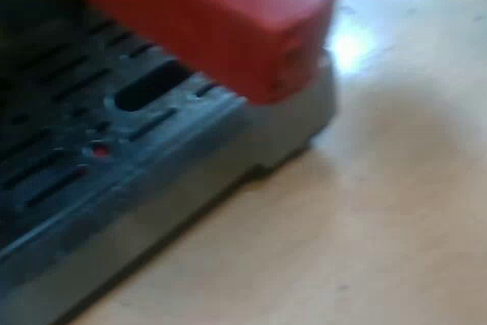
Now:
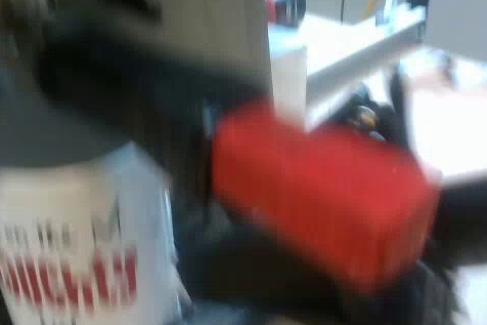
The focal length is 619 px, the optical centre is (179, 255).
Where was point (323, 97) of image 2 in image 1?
out of view
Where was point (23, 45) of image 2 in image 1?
out of view
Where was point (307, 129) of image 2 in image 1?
out of view
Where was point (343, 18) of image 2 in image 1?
out of view
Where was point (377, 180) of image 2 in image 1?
out of view
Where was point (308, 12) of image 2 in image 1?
out of view
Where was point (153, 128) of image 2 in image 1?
out of view
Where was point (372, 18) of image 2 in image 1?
out of view
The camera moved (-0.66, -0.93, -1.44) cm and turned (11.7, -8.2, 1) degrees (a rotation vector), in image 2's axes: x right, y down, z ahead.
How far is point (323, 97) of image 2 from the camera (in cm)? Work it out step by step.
In image 1: out of view, so can't triangulate
Depth by eye: about 58.9 cm
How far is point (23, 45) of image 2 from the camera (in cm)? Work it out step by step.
In image 1: out of view, so can't triangulate
Depth by eye: about 19.1 cm
